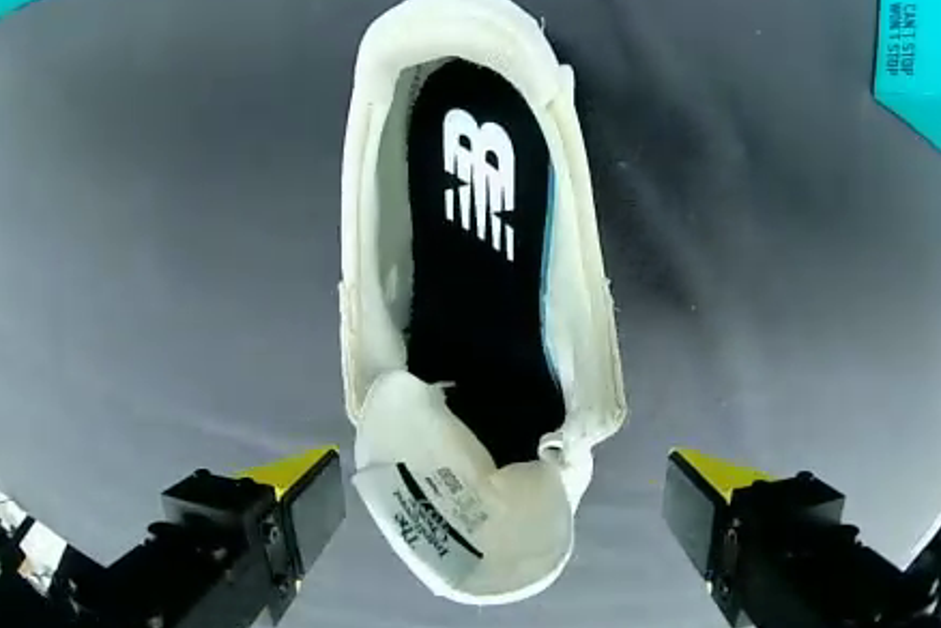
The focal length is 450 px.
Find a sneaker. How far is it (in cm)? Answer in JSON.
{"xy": [503, 201], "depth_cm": 17.3}
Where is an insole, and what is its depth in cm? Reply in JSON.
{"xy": [480, 153], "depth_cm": 16.6}
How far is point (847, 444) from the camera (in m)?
0.298
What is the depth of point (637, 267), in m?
0.227
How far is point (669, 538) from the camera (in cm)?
31.1
